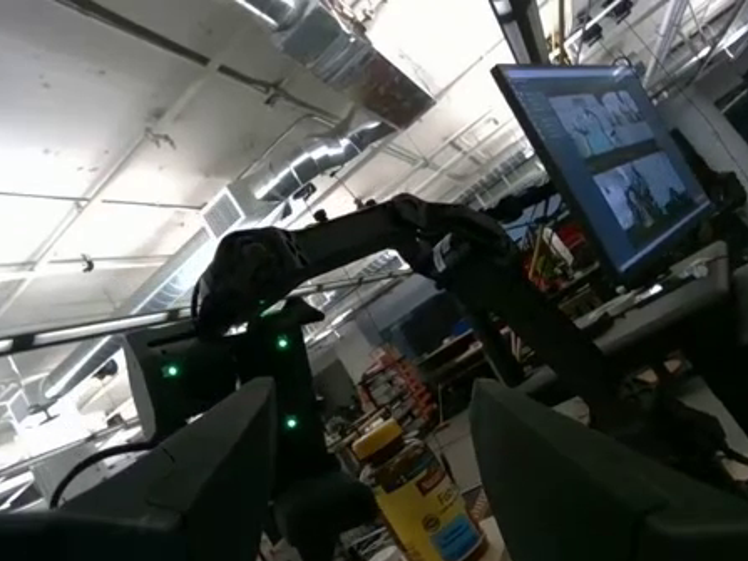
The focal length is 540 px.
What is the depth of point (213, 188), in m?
3.96
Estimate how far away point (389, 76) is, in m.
3.29
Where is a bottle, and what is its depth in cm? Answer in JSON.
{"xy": [439, 535], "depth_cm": 45.5}
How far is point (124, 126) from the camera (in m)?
2.95
